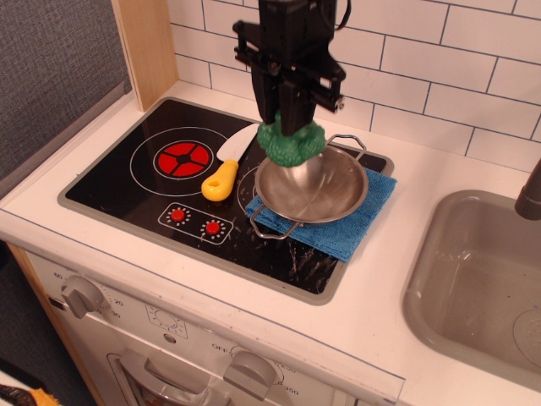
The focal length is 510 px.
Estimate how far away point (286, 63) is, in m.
0.344
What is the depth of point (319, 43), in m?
0.356
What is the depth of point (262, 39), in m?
0.350
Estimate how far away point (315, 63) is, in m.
0.338
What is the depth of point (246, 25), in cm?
37.7
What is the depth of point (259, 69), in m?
0.368
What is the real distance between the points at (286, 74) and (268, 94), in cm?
2.6
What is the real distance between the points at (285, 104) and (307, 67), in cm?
3.7
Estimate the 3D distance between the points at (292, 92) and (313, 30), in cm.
4.3
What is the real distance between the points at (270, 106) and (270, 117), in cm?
1.0
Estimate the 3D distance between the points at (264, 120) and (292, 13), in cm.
9.7
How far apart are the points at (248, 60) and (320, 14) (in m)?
0.070
